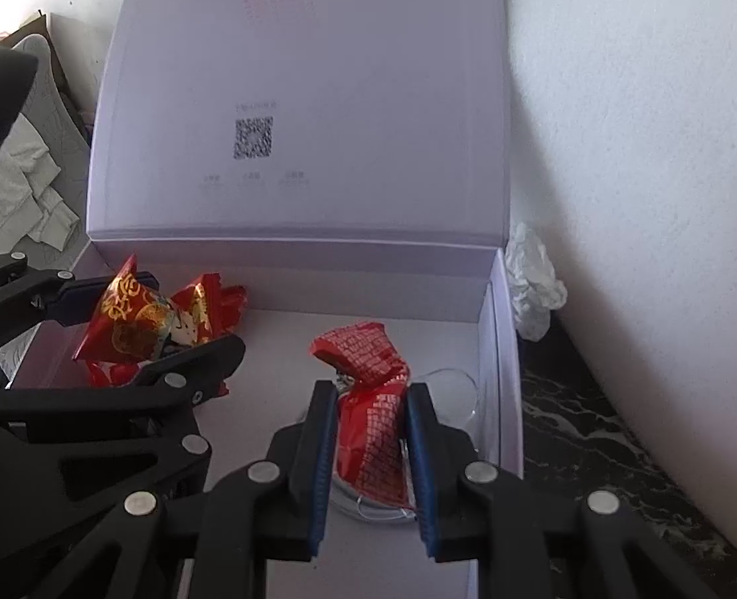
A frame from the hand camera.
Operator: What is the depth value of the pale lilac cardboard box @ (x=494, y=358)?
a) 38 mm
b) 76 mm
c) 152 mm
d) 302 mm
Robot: c)
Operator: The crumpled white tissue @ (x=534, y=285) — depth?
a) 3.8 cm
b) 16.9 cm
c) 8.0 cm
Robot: b)
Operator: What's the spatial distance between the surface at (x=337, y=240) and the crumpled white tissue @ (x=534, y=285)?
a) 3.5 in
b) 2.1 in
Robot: a)
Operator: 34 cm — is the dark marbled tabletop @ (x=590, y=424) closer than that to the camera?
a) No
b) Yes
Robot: b)
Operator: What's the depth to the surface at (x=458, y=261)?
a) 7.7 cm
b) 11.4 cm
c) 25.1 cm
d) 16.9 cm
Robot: d)
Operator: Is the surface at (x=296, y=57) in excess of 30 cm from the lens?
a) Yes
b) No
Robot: b)
